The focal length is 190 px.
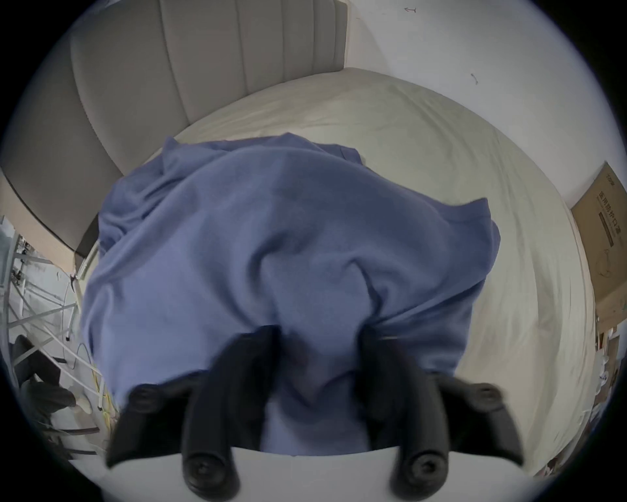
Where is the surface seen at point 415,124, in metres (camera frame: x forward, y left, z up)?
(0.241, -0.176, 0.222)

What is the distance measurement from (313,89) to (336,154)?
0.300 meters

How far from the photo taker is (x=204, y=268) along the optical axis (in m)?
0.137

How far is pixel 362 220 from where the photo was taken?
145 millimetres

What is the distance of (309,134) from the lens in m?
0.200

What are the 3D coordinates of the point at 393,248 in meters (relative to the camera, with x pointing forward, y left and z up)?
(0.142, -0.064, 0.003)

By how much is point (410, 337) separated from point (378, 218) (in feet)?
0.332

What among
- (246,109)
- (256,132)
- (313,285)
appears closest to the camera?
(313,285)

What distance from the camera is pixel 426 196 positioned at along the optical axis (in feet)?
0.501

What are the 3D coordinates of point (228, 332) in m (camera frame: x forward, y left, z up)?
(0.126, 0.066, -0.062)

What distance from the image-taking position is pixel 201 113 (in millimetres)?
255

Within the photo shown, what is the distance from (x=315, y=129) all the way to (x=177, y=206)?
186 mm

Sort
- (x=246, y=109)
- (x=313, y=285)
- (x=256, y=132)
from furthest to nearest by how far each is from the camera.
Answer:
(x=246, y=109), (x=256, y=132), (x=313, y=285)

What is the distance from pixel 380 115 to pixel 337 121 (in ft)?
0.291

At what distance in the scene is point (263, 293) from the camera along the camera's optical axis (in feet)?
0.450

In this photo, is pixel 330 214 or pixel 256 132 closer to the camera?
pixel 330 214

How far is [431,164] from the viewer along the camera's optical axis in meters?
0.184

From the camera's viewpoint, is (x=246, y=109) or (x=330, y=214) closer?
(x=330, y=214)

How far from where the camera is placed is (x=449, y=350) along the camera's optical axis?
0.384 feet

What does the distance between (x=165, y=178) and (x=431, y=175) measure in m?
0.336

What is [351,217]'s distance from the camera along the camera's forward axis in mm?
147

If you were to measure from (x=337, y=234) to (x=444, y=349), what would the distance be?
0.449 ft
